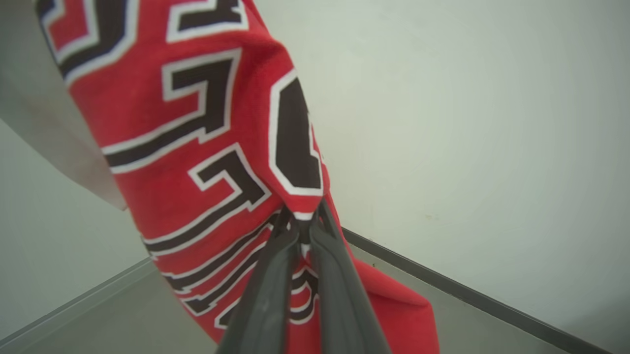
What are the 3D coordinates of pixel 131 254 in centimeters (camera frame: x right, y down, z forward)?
(-53.4, 17.5, 69.3)

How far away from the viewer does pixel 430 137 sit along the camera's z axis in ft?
1.668

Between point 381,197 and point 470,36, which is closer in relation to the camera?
point 470,36

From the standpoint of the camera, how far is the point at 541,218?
423 millimetres

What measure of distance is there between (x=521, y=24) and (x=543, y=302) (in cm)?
51.9

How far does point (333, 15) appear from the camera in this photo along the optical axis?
54.2cm

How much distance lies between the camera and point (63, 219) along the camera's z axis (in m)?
0.540

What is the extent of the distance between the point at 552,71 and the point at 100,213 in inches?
37.74

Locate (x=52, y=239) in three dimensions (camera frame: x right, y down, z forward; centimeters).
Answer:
(-60.3, 10.3, 53.0)

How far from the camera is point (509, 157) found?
1.387 feet

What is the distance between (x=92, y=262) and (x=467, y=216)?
92.7 cm

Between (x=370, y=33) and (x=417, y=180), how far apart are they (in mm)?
335

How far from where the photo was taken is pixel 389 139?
22.79 inches

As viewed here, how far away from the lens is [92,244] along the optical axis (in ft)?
1.986

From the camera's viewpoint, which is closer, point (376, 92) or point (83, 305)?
point (376, 92)

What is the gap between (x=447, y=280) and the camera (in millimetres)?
617

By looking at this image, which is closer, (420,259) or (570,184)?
(570,184)

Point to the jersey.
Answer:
(197, 148)
